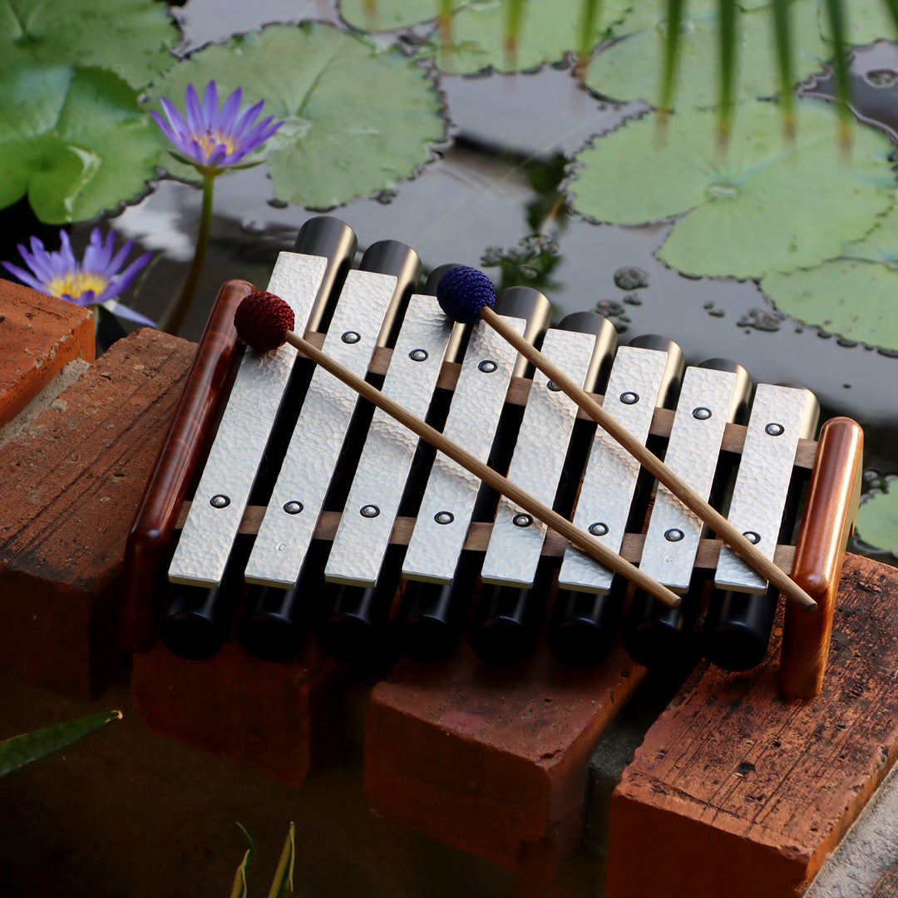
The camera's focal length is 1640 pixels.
Where along the depth axis is the blue mallet at [480, 303], counting from the camera (centimeters)? No need to be exact. Write numbers in words.
Eighty-three centimetres

What is the depth value of pixel [754, 728] (centimeters)? No need to be exact. Write numbers in words.
Seventy-seven centimetres

Work out how far the hammered metal bar at [244, 436] is from the camera's viewpoint. (Unit: centimeters) No need to be exact. Write numbers in words.
Eighty-one centimetres

Depth of the metallophone from the viewer (centimeters)? No need to be exact. Write numbers in words.
Seventy-eight centimetres

Looking at this photo, what's the depth of the red mallet at [262, 336] (centimeters)? No need to be exact. Write numbers in words.
Eighty-two centimetres

